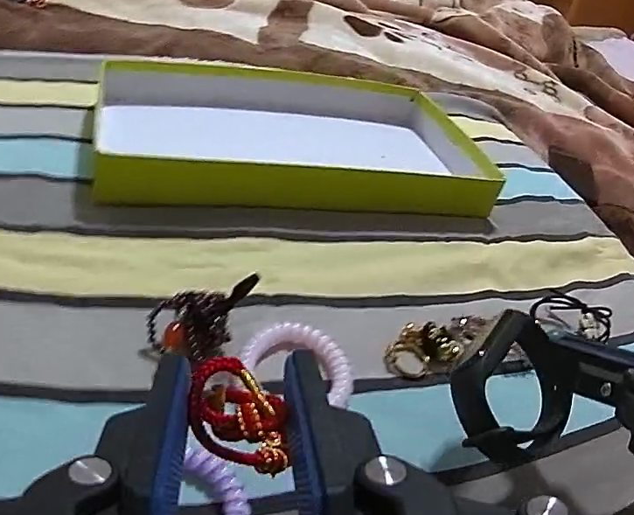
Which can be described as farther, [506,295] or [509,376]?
[506,295]

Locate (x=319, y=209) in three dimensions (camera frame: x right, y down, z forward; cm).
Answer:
(0.2, -3.0, 33.6)

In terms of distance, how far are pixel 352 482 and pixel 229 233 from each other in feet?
0.755

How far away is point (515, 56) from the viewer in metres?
1.140

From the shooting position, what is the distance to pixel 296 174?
31.0 centimetres

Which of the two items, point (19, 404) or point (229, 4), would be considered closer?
point (19, 404)

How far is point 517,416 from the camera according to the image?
0.244 metres

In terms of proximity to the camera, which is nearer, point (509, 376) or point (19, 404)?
point (19, 404)

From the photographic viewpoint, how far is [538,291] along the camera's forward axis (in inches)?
13.07

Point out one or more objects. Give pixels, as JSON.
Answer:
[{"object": "red cord knot", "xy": [242, 412]}]

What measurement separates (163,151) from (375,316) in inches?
7.07

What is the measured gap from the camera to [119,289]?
0.791ft

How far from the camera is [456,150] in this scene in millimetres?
427

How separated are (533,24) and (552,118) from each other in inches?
23.65

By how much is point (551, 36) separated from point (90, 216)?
4.600 ft

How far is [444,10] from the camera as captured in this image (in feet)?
4.097

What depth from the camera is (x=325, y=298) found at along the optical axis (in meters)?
0.274

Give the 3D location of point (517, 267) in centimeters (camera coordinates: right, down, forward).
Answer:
(13.4, 0.8, 34.2)
